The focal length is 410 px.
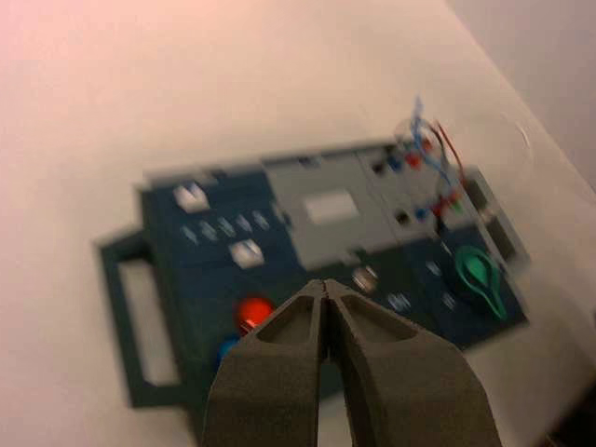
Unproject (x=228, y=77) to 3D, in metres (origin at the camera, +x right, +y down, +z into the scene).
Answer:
(-0.084, -0.178, 0.492)

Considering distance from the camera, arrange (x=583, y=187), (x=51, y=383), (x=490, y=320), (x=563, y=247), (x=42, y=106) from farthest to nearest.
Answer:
1. (x=583, y=187)
2. (x=563, y=247)
3. (x=42, y=106)
4. (x=490, y=320)
5. (x=51, y=383)

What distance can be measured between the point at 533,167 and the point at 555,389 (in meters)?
0.32

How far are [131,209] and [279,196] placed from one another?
0.14m

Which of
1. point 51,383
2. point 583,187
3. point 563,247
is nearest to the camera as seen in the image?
point 51,383

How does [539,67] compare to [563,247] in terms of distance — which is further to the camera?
[539,67]

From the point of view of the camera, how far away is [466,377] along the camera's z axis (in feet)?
0.25

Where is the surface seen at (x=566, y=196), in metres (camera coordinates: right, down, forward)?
(0.399, -0.041, 0.595)

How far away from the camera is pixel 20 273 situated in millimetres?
324

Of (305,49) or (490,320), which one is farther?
(305,49)

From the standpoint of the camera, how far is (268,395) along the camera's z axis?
7.1 centimetres

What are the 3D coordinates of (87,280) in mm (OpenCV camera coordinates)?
(-176, 48, 334)

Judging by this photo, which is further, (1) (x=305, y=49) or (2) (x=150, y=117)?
(1) (x=305, y=49)

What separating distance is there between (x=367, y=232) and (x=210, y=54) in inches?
12.11

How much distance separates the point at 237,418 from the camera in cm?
6.8

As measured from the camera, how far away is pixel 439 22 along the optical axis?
69.2cm

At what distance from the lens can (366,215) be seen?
14.52 inches

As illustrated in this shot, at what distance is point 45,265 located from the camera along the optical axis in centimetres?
33.1

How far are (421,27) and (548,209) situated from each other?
356mm

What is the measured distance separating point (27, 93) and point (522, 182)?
2.036ft

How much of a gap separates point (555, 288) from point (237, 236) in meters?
0.42

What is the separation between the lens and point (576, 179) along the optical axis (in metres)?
0.62

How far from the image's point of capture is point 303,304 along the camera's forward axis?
0.375 ft
